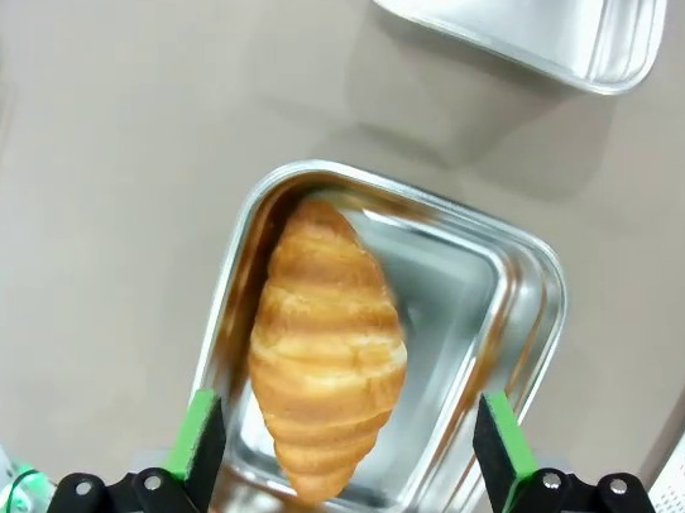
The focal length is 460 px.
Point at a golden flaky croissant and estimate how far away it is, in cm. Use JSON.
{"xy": [327, 349], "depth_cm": 18.1}
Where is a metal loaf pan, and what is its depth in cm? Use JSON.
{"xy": [573, 10], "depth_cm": 18.6}
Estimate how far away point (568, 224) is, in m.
0.208
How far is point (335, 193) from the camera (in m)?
0.203
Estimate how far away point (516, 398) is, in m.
0.171
